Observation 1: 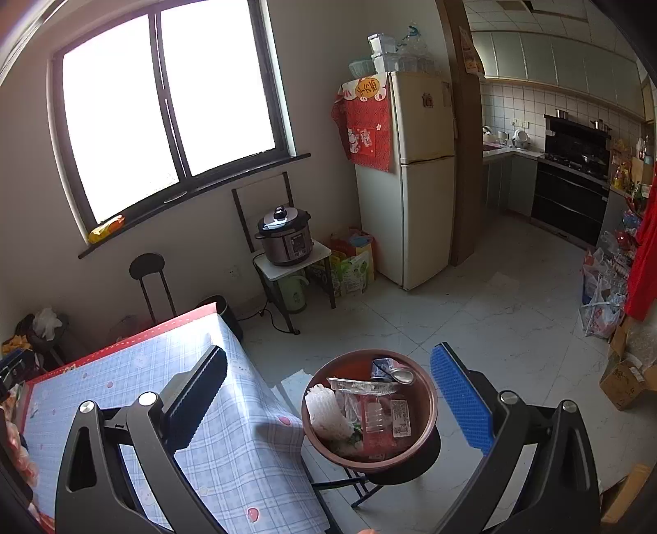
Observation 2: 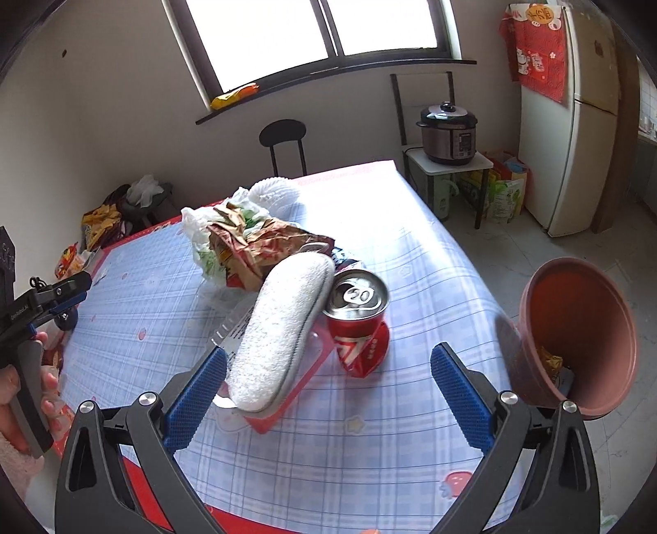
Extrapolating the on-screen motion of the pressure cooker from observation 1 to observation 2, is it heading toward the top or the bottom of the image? The top.
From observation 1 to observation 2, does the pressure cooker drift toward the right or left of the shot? Right.
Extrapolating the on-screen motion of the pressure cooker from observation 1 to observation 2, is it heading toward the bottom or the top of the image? The top.
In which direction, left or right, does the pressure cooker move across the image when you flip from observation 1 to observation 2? Right.
